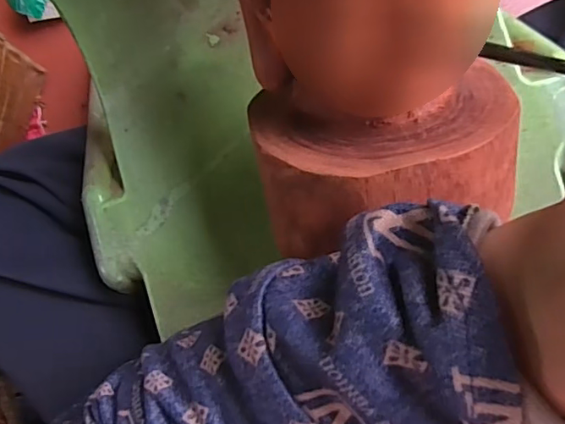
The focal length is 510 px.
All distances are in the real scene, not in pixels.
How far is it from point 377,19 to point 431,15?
0.69 inches

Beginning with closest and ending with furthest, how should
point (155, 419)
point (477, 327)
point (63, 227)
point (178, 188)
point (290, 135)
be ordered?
point (477, 327) → point (155, 419) → point (290, 135) → point (178, 188) → point (63, 227)

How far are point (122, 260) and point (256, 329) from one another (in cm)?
17.7

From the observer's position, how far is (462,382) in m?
0.14

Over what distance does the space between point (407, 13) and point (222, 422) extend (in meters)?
0.16

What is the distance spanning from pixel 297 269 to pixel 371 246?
43mm

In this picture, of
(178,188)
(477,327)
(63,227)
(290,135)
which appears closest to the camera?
(477,327)

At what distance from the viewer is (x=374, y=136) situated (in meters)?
0.23

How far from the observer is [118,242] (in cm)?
32.5

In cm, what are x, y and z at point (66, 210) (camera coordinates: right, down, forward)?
(-16.8, -0.1, 37.2)

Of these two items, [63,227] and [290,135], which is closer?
[290,135]

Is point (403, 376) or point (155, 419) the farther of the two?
point (155, 419)

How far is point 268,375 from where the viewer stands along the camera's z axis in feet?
0.57

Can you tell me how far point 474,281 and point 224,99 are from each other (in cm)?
24.7

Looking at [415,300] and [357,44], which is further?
[357,44]

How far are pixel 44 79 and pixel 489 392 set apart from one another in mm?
573

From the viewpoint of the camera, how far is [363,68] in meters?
0.20

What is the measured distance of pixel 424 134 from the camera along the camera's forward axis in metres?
0.23

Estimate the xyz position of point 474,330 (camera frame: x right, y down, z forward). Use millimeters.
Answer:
(44, 28, 137)

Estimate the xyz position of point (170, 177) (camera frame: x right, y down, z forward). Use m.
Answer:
(-0.077, -0.024, 0.337)

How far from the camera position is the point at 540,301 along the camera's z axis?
137mm

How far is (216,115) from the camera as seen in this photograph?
1.142 feet

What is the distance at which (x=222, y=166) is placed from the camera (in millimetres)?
343
